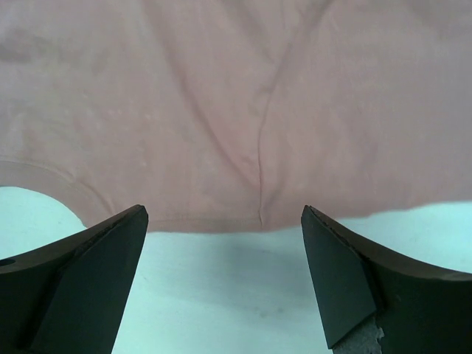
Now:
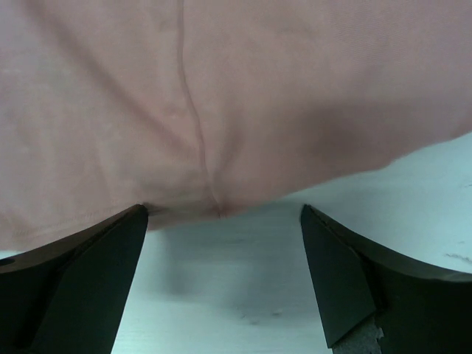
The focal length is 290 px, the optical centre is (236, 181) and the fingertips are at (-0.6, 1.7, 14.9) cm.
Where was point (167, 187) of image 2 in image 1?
[232, 207]
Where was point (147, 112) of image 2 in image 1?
[231, 158]
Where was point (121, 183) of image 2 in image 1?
[201, 198]
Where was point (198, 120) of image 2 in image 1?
[261, 170]
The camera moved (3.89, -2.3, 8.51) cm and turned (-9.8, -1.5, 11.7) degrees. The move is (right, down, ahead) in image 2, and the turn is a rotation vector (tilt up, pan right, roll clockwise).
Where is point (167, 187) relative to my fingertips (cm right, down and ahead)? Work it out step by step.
Match in image 1: (232, 207)
Lens distortion: small
Without the rotation = (232, 207) rotated by (9.8, 1.5, -11.7) degrees = (240, 157)
Disparity in x = 240 - 167 = 73 px
Pixels from centre = 240 - 236 = 4 px
Depth = (focal length * move right - pixels from centre * move ahead) / disparity = (290 * 3.89 - 4 * 8.51) / 73 = (1128.1 - 34.04) / 73 = 1094.06 / 73 = 15.0 cm
Right of the camera = (x - centre x) * depth / focal length = (167 - 236) * 15.0 / 290 = -3.6 cm
Down from the camera = (y - centre y) * depth / focal length = (187 - 181) * 15.0 / 290 = 0.3 cm
Offset = (right, down, depth) - fingertips = (-3.6, 0.3, 15.0) - (-0.6, 1.7, 14.9) = (-3.0, -1.4, 0.1) cm
Would the fingertips close on that exact spot? maybe
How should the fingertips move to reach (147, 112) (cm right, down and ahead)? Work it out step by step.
Match in image 1: (231, 158)
Lens distortion: small
Without the rotation = (231, 158) rotated by (9.8, 1.5, -11.7) degrees = (229, 108)
Disparity in x = 229 - 147 = 82 px
Pixels from centre = 229 - 236 = -7 px
Depth = (focal length * move right - pixels from centre * move ahead) / disparity = (290 * 3.89 - (-7) * 8.51) / 82 = (1128.1 - (-59.57)) / 82 = 1187.67 / 82 = 14.5 cm
Right of the camera = (x - centre x) * depth / focal length = (147 - 236) * 14.5 / 290 = -4.5 cm
Down from the camera = (y - centre y) * depth / focal length = (112 - 181) * 14.5 / 290 = -3.5 cm
Offset = (right, down, depth) - fingertips = (-4.5, -3.5, 14.5) - (-0.6, 1.7, 14.9) = (-3.9, -5.2, -0.4) cm
Would the fingertips close on that exact spot? no
